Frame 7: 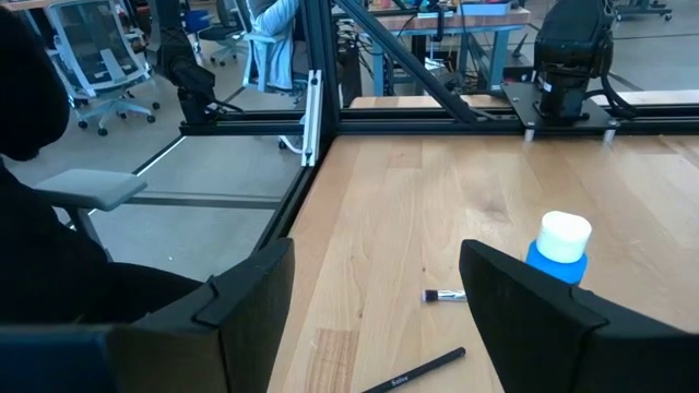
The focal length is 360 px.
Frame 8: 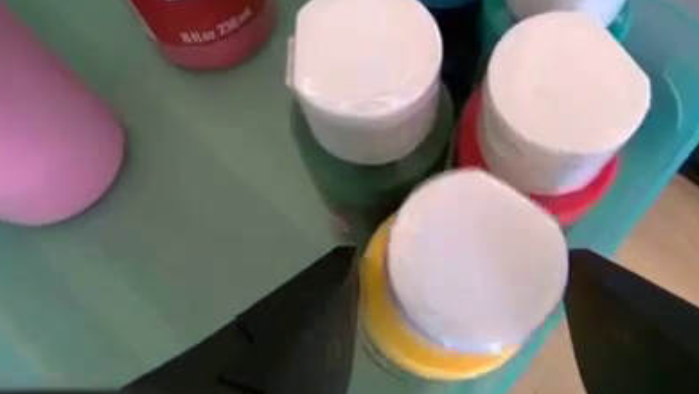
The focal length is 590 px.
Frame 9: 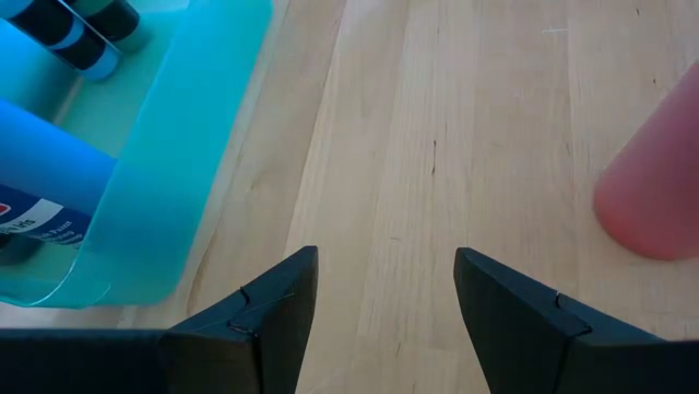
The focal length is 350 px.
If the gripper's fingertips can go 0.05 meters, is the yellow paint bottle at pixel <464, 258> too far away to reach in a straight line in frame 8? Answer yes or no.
no
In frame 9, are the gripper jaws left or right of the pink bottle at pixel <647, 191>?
left
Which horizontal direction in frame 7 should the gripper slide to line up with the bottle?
right
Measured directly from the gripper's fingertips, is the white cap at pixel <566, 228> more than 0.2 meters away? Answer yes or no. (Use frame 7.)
no
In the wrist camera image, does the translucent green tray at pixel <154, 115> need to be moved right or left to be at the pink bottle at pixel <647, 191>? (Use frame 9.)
right
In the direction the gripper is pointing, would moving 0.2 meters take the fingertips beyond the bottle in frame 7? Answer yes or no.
yes
